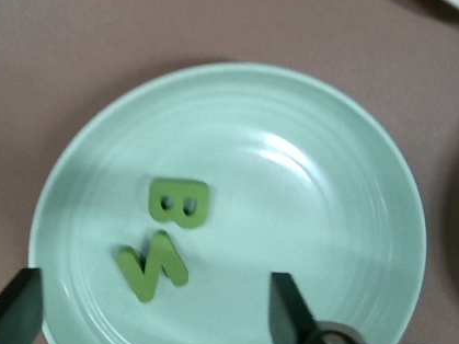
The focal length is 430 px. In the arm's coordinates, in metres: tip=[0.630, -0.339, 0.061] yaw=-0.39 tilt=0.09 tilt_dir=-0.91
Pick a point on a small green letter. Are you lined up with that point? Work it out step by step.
Small green letter: pixel (175, 201)
Spot straight below the gripper: (155, 242)
Error right in the image ≈ 0.011 m
Error up in the image ≈ 0.022 m
Image right, in the arm's axes = (cos(yaw), sin(yaw)) = (cos(-0.39), sin(-0.39)) = (0.925, -0.380)
Image up, in the arm's axes = (-sin(yaw), cos(yaw)) = (0.380, 0.925)
Move = error right × image right + error up × image up = 0.011 × (0.925, -0.380) + 0.022 × (0.380, 0.925) = (0.019, 0.016) m
Target = tip + move = (0.630, -0.339) + (0.019, 0.016) = (0.649, -0.323) m
Length of the move = √(0.019² + 0.016²) = 0.025 m
Lined up (within 0.02 m)? 0.025 ≥ 0.02, so no
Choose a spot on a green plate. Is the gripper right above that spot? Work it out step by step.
Green plate: pixel (314, 196)
Spot straight below the gripper: (155, 242)
Error right in the image ≈ 0.085 m
Error up in the image ≈ 0.019 m
Image right, in the arm's axes = (cos(yaw), sin(yaw)) = (cos(-0.39), sin(-0.39)) = (0.925, -0.380)
Image up, in the arm's axes = (-sin(yaw), cos(yaw)) = (0.380, 0.925)
Move = error right × image right + error up × image up = 0.085 × (0.925, -0.380) + 0.019 × (0.380, 0.925) = (0.086, -0.015) m
Target = tip + move = (0.630, -0.339) + (0.086, -0.015) = (0.716, -0.354) m
Length of the move = √(0.086² + (-0.015)²) = 0.087 m
Lined up (within 0.02 m)? 0.087 ≥ 0.02, so no
